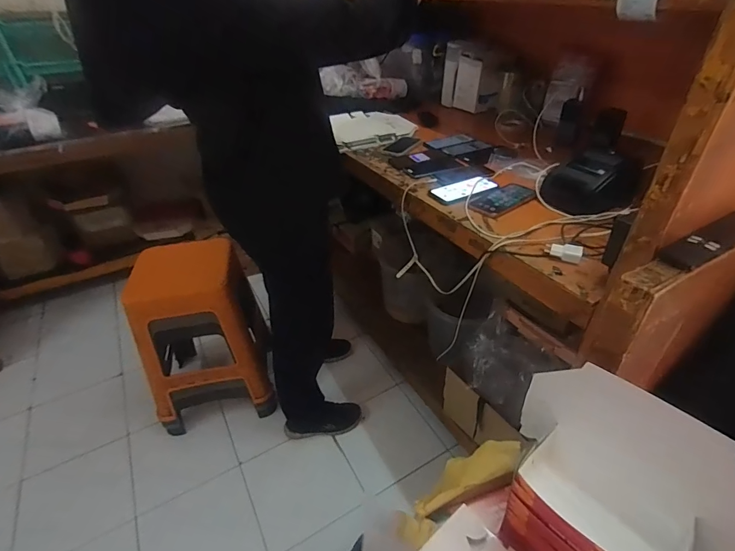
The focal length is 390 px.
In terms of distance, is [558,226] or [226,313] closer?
[558,226]

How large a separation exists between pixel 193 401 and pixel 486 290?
1.00 meters

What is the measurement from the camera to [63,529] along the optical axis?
1.09 metres

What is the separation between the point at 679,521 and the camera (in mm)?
485

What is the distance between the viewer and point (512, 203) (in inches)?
35.44

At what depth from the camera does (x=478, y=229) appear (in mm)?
832

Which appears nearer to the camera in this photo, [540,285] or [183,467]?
[540,285]

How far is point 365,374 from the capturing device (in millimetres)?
1510

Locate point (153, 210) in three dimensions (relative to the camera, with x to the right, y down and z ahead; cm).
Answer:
(-112.9, -34.4, 207.7)

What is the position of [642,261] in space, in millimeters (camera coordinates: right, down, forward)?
(372, -18, 524)

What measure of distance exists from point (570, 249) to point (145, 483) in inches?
56.91

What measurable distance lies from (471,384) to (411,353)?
1.170ft

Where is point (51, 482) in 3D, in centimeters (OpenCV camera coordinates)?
(-95.9, 62.9, 119.4)

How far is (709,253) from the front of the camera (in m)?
0.51

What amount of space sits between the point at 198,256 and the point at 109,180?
2.986ft

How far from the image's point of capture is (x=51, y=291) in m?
1.81

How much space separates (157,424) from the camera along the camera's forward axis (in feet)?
4.29

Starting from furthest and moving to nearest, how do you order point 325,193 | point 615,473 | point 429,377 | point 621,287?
point 429,377
point 325,193
point 615,473
point 621,287

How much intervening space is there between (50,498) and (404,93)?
1.86 metres

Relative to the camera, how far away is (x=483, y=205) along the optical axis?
0.90 m

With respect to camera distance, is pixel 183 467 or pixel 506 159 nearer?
pixel 506 159

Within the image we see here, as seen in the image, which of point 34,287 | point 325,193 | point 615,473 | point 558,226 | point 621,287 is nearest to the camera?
point 621,287

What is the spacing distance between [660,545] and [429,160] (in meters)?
0.96
